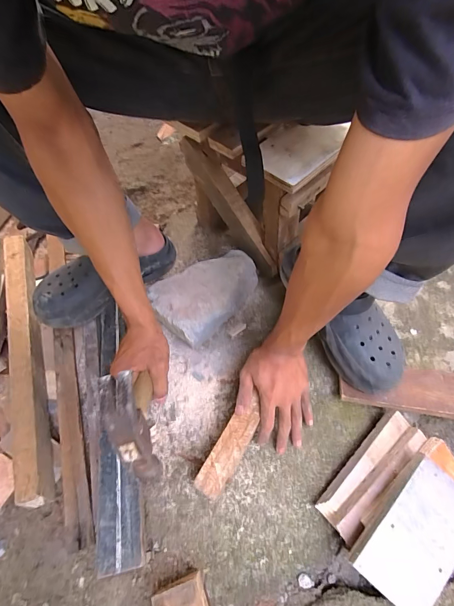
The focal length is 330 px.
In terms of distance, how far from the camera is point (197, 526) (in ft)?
1.554

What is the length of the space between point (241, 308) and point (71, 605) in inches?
19.71

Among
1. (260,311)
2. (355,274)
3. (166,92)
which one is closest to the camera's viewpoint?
(355,274)

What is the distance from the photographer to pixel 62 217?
392mm

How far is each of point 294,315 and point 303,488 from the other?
11.20 inches

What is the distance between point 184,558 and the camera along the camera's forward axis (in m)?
0.458

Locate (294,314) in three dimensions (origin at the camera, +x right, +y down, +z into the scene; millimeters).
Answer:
(78, 13, 384)

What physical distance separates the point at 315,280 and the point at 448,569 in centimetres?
42.3

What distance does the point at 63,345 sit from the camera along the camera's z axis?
58.8 centimetres

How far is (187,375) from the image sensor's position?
590 millimetres

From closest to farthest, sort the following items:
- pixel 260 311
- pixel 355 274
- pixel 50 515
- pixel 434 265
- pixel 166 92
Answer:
pixel 355 274 → pixel 434 265 → pixel 166 92 → pixel 50 515 → pixel 260 311

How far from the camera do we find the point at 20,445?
18.08 inches

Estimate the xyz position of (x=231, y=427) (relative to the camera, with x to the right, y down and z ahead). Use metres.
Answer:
(0.006, 0.181, 0.484)

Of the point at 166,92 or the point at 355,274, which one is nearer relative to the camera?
the point at 355,274

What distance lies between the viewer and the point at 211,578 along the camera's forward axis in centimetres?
44.5

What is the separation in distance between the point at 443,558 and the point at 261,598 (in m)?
0.242

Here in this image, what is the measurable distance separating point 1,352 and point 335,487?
23.98 inches

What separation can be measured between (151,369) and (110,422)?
107 mm

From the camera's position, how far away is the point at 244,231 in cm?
64.6

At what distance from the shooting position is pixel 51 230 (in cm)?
51.1

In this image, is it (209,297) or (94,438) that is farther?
(209,297)

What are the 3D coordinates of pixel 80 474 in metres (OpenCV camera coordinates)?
(-0.214, 0.250, 0.483)

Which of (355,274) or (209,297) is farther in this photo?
(209,297)
